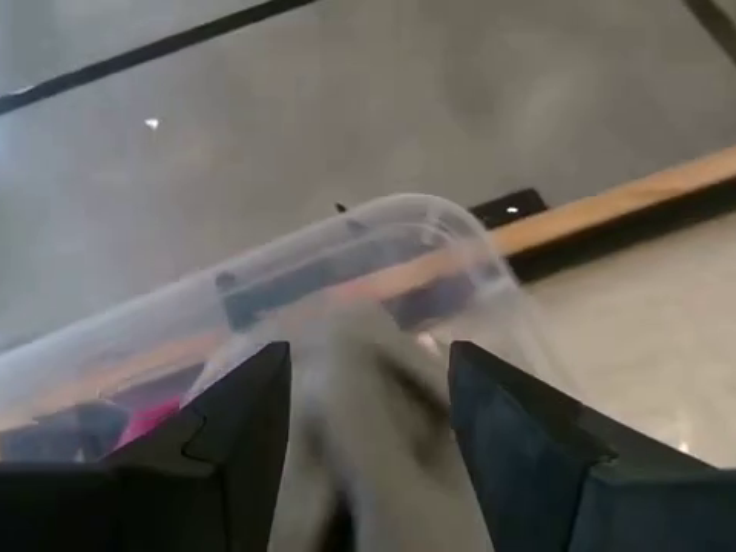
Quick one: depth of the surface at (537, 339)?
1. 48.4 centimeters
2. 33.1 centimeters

2

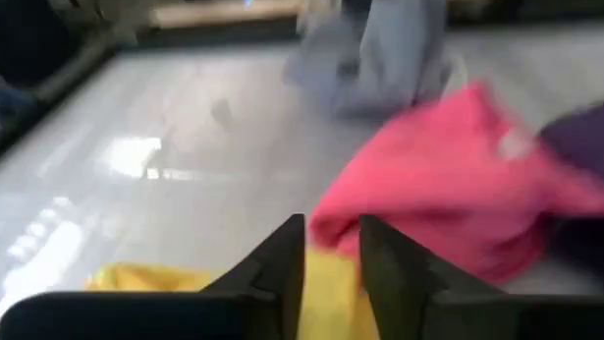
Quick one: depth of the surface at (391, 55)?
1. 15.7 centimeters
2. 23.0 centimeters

2

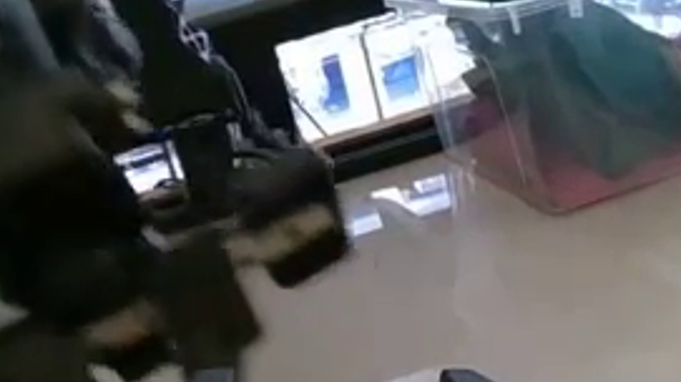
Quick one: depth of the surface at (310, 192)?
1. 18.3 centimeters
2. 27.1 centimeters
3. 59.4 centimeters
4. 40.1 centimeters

2

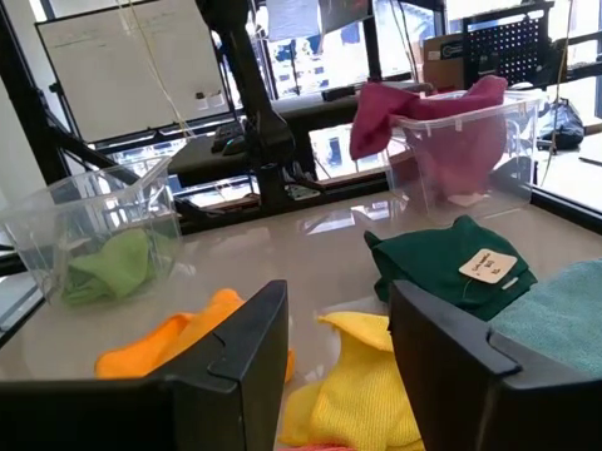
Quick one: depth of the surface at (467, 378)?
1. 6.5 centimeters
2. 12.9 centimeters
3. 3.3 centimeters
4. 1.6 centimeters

1

